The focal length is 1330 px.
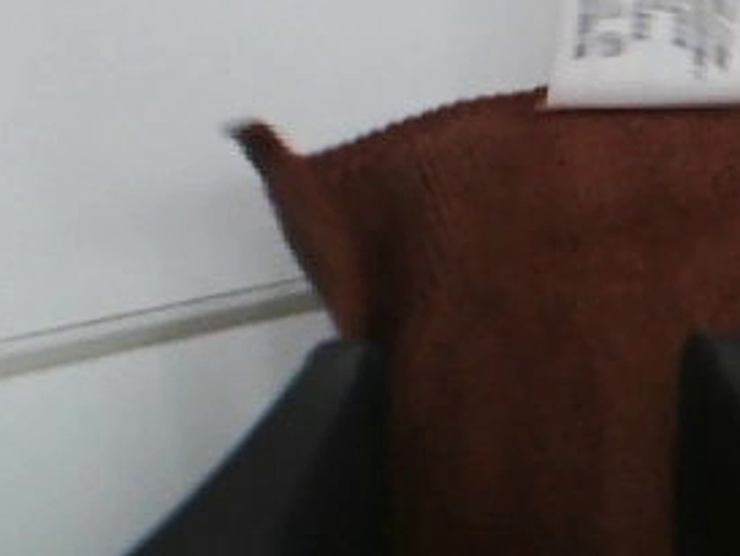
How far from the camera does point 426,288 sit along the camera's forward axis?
0.559ft

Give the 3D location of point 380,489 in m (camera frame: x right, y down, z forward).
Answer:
(0.001, 0.018, 0.120)

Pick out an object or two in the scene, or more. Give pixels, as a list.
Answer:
- white tag (657, 14)

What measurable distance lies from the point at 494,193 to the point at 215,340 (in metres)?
0.04

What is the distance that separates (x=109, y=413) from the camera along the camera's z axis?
168 mm

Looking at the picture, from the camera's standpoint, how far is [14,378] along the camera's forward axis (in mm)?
171

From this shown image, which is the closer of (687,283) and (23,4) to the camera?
(687,283)

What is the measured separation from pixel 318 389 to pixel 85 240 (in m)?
0.08

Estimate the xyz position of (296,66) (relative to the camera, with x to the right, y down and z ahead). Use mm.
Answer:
(-11, -31, 195)

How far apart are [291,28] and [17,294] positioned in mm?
54

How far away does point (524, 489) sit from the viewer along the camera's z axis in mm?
158

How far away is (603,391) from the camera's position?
16.5 cm

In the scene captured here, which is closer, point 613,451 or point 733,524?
point 733,524

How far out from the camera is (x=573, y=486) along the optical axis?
0.16 meters

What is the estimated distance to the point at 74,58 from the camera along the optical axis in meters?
0.20

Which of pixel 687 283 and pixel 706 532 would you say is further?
pixel 687 283

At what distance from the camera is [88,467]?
0.540 ft
